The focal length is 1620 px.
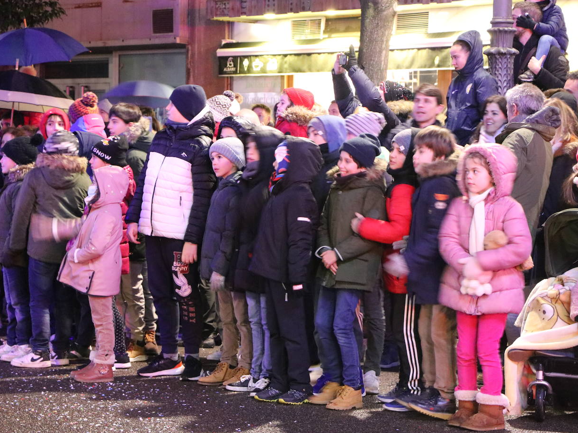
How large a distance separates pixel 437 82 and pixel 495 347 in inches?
836

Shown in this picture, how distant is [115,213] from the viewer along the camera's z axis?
44.3 feet

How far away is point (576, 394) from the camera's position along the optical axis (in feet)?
36.0

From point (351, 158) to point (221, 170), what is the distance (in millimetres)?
1469

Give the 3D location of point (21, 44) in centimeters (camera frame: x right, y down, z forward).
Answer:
(-362, -232, 2192)

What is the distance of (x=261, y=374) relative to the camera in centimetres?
1263

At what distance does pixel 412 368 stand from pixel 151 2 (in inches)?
1153

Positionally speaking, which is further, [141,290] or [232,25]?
[232,25]

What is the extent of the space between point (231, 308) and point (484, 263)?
11.1 feet

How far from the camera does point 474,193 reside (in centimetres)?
1083

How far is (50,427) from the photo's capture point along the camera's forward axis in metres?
10.8

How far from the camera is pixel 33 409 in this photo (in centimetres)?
1159

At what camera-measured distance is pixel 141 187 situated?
13655mm

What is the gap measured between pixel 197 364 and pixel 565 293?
349cm

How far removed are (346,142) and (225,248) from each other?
1.37 meters

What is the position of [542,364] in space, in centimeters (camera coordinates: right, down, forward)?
(174, 102, 1112)

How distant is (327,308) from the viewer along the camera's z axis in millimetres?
11947

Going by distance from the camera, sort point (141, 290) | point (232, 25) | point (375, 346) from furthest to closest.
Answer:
point (232, 25) → point (141, 290) → point (375, 346)

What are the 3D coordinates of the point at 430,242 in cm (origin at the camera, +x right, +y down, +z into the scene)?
(96, 18, 1103)

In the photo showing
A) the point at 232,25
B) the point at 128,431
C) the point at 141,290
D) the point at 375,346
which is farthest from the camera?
the point at 232,25

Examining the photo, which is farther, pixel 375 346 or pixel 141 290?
pixel 141 290

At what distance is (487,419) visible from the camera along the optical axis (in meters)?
10.6

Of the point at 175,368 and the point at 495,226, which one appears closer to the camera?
the point at 495,226
